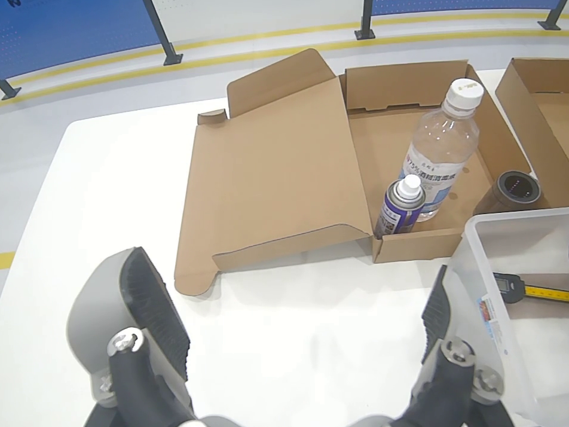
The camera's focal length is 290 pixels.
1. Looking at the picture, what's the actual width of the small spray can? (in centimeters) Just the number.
4.1
